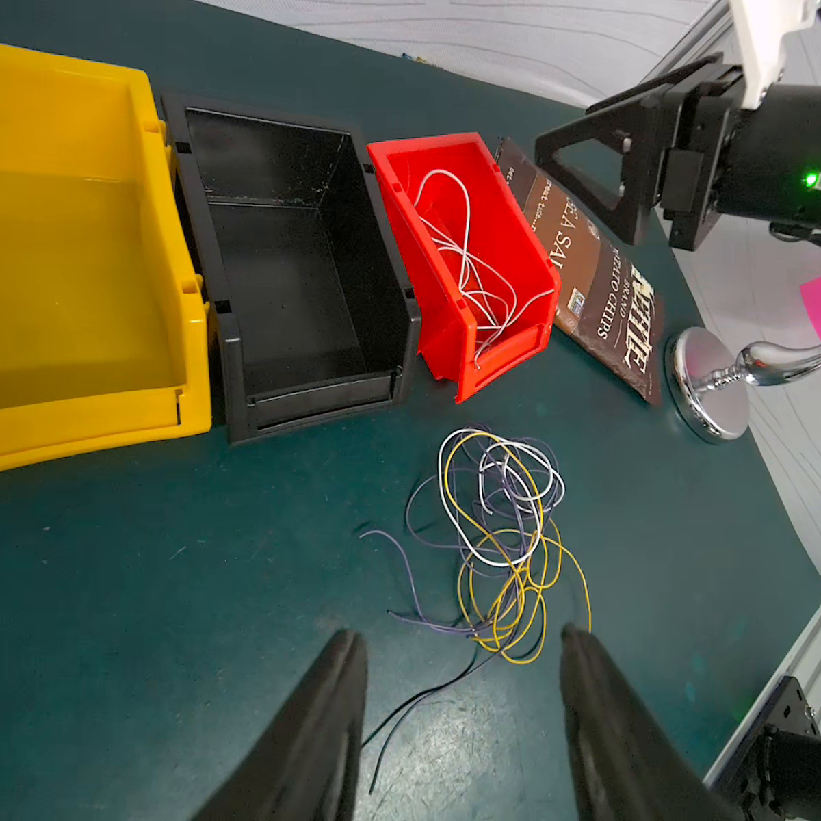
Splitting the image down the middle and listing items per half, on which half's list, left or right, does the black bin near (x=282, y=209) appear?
Left.
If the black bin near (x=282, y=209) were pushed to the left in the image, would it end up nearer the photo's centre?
No.
